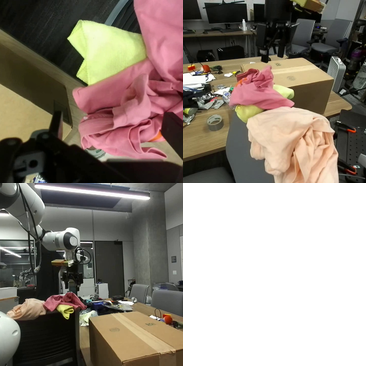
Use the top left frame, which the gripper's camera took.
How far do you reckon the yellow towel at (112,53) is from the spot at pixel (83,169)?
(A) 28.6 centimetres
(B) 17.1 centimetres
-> B
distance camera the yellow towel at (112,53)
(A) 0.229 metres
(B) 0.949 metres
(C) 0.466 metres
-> A
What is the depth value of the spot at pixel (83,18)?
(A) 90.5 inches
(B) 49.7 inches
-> B
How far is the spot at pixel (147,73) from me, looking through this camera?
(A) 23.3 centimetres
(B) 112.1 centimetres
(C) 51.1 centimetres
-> A
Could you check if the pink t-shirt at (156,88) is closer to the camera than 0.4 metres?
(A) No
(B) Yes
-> B
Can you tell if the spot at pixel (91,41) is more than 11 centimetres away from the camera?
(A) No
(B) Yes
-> B
